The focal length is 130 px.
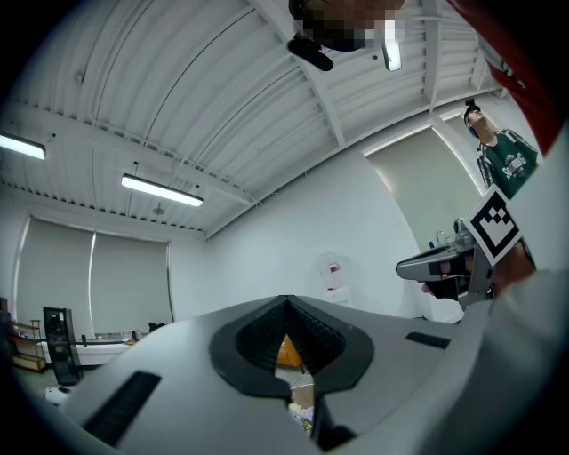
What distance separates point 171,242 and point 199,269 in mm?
935

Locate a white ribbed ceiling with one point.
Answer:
(222, 88)

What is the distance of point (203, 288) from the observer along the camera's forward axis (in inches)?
109.52

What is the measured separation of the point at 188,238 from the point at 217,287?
1394 mm

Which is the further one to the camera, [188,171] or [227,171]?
[227,171]

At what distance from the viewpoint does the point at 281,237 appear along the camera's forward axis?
221.5cm

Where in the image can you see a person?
[503, 160]

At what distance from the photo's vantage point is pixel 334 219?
1.793 meters

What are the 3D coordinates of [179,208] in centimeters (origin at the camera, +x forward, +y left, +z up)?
(263.9, 245.3, 49.0)

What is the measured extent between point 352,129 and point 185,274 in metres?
4.239

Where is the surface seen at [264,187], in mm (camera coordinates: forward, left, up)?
(2408, 376, 786)

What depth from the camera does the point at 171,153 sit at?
134.0 cm

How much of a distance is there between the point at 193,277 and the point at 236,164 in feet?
8.733

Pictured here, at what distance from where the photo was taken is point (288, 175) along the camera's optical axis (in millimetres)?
2137

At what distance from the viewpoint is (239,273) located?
262.7 centimetres

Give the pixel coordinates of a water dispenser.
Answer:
(335,279)

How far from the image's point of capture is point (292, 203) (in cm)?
219.1

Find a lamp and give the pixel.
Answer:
(160, 188)

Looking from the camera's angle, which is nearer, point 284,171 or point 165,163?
point 165,163

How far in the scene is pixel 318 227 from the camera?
1.899 m

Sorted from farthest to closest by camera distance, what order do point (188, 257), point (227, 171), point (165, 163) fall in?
1. point (188, 257)
2. point (227, 171)
3. point (165, 163)
